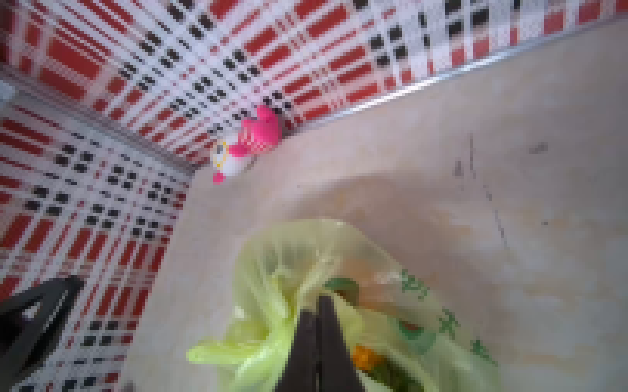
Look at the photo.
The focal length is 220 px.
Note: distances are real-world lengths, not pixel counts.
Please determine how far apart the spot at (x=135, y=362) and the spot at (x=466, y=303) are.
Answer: About 27.1 in
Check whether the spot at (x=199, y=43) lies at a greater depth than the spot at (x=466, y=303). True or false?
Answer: True
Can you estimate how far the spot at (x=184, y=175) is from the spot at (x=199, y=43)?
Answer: About 19.7 in
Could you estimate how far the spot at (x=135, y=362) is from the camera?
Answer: About 19.9 in
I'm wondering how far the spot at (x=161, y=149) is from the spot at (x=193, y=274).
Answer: About 16.7 in
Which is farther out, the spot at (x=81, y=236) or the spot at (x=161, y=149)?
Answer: The spot at (x=161, y=149)
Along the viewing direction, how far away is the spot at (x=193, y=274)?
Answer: About 20.2 in
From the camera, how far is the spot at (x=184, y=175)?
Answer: About 30.7 in
